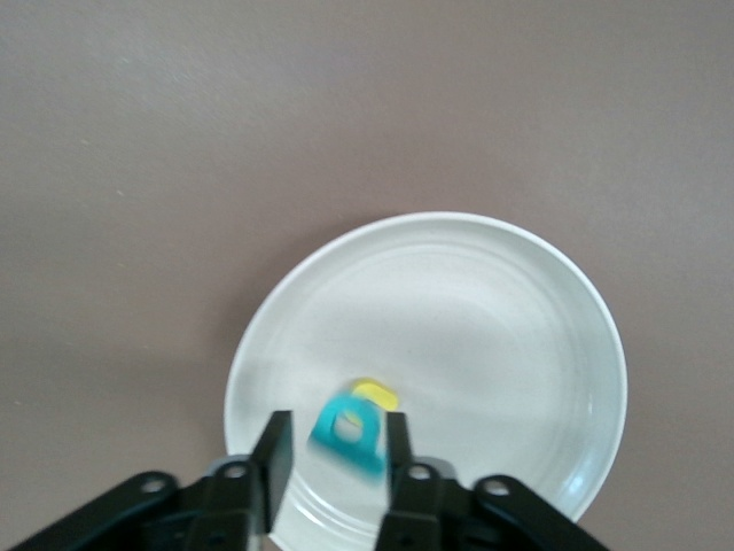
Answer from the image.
- Work out how far the beige plate at pixel x=516, y=310 is from the camera's viewpoint. Reply in plain English.
- Approximately 229 mm.
- distance camera the spot at pixel x=414, y=207
Reply in plain English.
- 222 mm or so.
- Judging from the image, how far is the beige plate at pixel x=516, y=310 from the spot at pixel x=414, y=207? Reply in plain English.
- About 75 mm, straight-line.
- From where this photo was taken, how far away is the spot at pixel x=563, y=188? Reply in plain English.
- 229 mm or so.
- Does the spot at pixel x=194, y=263 lie beyond 93 mm of the camera? Return a boolean.
- True
